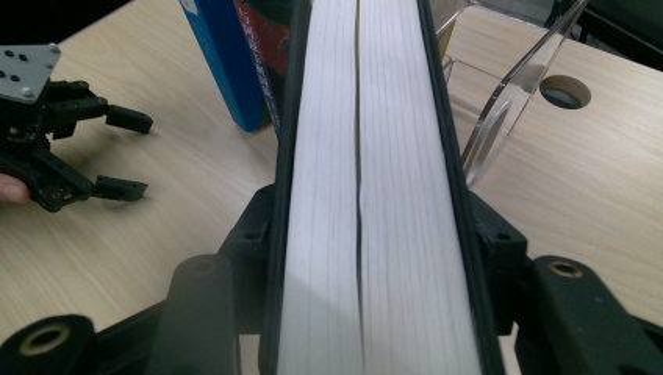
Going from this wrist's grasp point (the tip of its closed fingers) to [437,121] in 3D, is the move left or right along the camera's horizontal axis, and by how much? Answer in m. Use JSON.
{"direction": "right", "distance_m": 0.019}

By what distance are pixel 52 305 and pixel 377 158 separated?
319mm

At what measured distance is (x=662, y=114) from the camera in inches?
13.04

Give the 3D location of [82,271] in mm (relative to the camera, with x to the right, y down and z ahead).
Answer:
(-210, 71, 285)

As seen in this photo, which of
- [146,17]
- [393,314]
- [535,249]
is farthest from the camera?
[146,17]

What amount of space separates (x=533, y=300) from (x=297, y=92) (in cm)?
7.4

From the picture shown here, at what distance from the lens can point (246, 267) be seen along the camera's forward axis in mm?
73

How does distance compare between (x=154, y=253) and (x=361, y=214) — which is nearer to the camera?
(x=361, y=214)

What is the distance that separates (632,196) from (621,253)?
0.06m

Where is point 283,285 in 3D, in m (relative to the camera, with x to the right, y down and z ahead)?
(-0.010, 0.020, 0.069)

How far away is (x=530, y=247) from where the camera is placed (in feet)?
0.89

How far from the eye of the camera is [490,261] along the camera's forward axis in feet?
0.23

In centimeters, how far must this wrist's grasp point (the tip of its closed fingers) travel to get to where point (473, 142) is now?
11.1

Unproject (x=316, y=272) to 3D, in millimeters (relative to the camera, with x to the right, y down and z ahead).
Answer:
(-3, 18, 70)

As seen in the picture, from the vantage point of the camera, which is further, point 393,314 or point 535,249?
point 535,249

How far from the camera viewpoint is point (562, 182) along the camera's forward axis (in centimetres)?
30.0

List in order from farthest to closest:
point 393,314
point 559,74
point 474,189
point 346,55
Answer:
point 559,74 > point 474,189 > point 346,55 > point 393,314

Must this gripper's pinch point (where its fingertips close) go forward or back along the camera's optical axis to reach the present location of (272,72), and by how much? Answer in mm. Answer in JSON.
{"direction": "forward", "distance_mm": 129}

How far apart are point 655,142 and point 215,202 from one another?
413mm

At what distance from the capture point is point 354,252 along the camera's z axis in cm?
7.2

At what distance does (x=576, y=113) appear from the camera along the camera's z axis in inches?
13.30

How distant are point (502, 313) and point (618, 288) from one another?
0.26 metres

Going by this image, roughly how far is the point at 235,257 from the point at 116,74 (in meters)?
0.44

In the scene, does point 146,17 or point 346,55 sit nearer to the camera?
point 346,55

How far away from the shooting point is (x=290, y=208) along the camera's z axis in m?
0.08

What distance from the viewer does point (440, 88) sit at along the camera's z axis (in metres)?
0.09

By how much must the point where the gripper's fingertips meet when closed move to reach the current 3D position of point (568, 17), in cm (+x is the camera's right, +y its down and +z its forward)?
(13.1, -10.6, 8.7)
